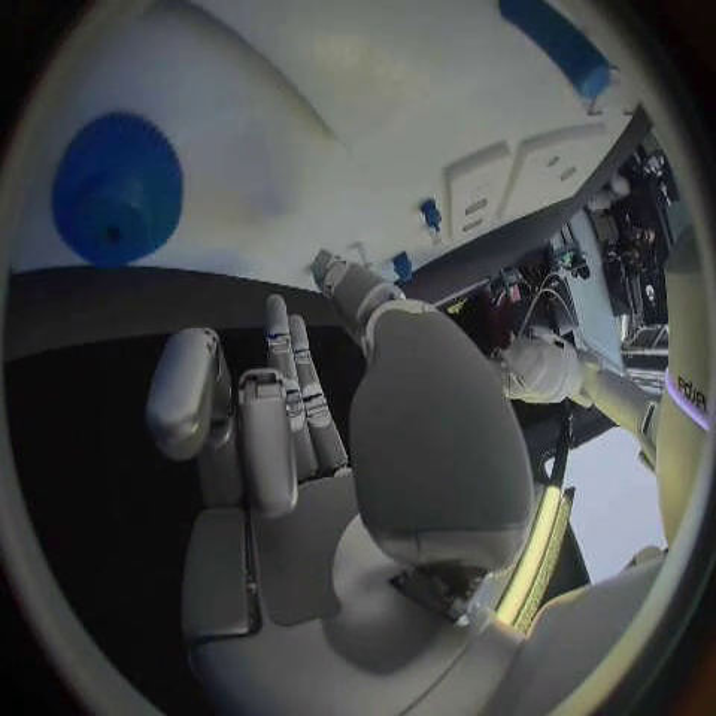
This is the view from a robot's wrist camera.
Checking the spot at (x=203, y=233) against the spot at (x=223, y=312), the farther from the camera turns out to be the spot at (x=223, y=312).
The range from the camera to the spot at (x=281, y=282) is 18.8 cm.
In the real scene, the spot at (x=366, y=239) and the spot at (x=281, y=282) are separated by 8.9 cm, point to point.
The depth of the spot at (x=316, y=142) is 7.3 cm.
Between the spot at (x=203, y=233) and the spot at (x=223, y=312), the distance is 12.3 cm.
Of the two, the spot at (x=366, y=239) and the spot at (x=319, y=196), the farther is the spot at (x=366, y=239).
